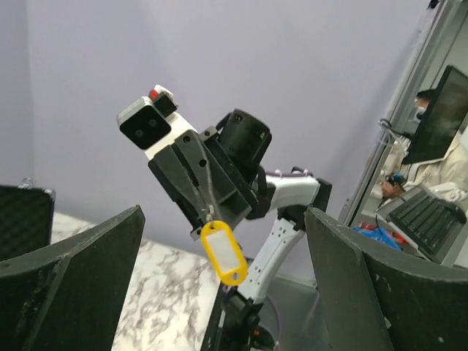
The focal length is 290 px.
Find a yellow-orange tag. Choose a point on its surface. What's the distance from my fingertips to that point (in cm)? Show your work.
Where the fingertips would meet: pixel (223, 215), depth: about 14.9 cm
Yellow-orange tag: pixel (218, 240), depth: about 20.1 cm
Forward = object depth - fingertip depth = 20.1 - 14.9 = 5.2 cm
Right of the fingertips: about -0.6 cm
Down from the fingertips: about 2.5 cm
Total distance = sqrt(forward^2 + right^2 + down^2) = sqrt(5.2^2 + (-0.6)^2 + 2.5^2) = 5.8 cm
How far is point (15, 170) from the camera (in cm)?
90.9
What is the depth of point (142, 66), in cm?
80.3
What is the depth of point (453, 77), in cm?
56.6
